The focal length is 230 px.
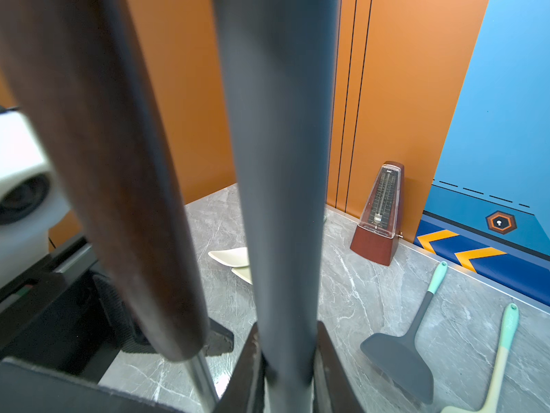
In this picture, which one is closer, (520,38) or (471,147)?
(520,38)

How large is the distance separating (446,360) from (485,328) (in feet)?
0.350

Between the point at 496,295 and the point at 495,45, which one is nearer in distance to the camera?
the point at 495,45

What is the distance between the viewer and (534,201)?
392mm

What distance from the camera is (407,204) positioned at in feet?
1.850

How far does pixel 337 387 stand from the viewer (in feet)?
0.196

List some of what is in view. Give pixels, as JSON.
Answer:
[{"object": "kitchen utensil rack", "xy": [280, 161]}]

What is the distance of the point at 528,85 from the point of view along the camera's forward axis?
0.346m

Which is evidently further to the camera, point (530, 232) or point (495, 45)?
point (530, 232)

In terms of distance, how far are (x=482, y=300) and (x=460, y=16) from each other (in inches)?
19.06

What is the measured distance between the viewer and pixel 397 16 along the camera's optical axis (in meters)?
0.434

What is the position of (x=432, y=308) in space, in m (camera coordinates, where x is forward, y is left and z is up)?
(0.416, -0.294, -0.177)

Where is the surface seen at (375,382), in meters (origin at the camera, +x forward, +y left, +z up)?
(0.332, -0.146, -0.238)

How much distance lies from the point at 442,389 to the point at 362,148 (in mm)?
474

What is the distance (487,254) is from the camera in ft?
1.560

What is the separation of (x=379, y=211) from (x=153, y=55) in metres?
0.661

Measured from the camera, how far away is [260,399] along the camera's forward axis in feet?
0.216

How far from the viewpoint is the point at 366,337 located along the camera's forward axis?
1.259 feet
